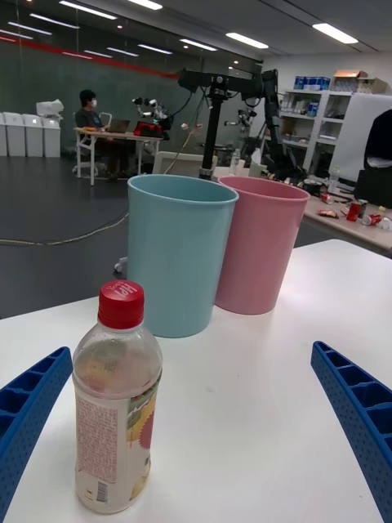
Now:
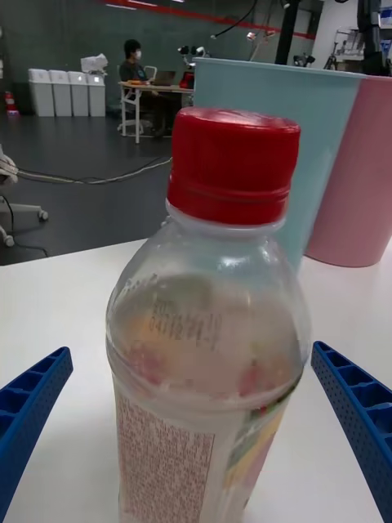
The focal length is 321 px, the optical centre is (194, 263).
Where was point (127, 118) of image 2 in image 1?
[82, 160]
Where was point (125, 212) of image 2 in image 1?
[79, 254]
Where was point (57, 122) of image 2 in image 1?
[10, 163]
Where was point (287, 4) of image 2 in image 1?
[211, 106]
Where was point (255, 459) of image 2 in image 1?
[143, 428]
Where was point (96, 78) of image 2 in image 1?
[52, 122]
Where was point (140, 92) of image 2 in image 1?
[96, 138]
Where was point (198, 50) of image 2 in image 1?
[150, 102]
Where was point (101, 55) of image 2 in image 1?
[57, 100]
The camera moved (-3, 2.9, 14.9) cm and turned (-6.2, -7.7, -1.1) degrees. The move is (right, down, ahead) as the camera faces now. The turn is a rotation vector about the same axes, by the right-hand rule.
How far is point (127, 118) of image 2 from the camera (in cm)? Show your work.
In image 1: (82, 160)
Lens distortion: small
Corrected for the turn = (82, 160) rotated by (6.2, 7.7, 1.1) degrees = (127, 123)
Disparity in y = 123 - 118 = 5 px, too small to triangulate
Depth: about 512.5 cm
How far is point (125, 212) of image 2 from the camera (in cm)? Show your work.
In image 1: (79, 254)
Lens distortion: small
Corrected for the turn = (79, 254) rotated by (6.2, 7.7, 1.1) degrees = (125, 218)
Disparity in y = 218 - 212 = 6 px, too small to triangulate
Depth: about 252.9 cm
